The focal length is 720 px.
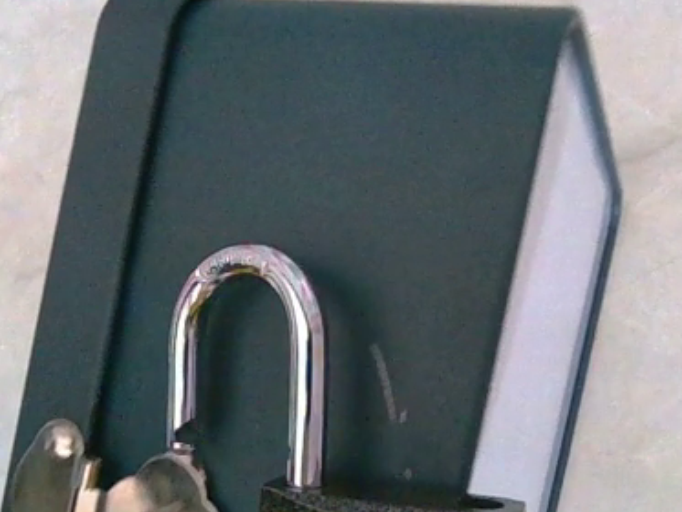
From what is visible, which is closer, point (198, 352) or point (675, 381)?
point (198, 352)

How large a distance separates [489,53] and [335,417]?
0.06m

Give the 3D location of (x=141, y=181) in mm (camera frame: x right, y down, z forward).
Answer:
(-32, -12, 120)

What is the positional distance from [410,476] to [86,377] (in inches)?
2.15

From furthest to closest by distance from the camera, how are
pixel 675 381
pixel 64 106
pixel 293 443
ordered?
1. pixel 64 106
2. pixel 675 381
3. pixel 293 443

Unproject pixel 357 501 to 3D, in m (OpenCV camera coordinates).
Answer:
(0.002, 0.028, 0.079)

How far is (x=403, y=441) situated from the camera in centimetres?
9.6

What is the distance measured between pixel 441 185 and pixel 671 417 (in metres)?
0.13

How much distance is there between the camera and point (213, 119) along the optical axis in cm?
11.8

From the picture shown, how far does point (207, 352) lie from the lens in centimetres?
11.1

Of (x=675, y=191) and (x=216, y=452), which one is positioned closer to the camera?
(x=216, y=452)

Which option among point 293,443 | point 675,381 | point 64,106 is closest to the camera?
point 293,443

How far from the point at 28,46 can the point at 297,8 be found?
0.826ft

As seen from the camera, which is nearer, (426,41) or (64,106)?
(426,41)

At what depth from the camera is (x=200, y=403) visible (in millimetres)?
109

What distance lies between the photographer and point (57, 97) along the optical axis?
1.035ft

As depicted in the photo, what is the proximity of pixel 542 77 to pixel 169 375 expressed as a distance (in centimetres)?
7.0

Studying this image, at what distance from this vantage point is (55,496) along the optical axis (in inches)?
4.31

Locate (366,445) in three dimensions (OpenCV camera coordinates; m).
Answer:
(0.004, 0.026, 0.097)

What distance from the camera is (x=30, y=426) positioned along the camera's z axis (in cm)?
11.8

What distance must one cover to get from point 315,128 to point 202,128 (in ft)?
0.07

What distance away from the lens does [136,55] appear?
0.404ft

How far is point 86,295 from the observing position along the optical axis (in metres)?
0.12
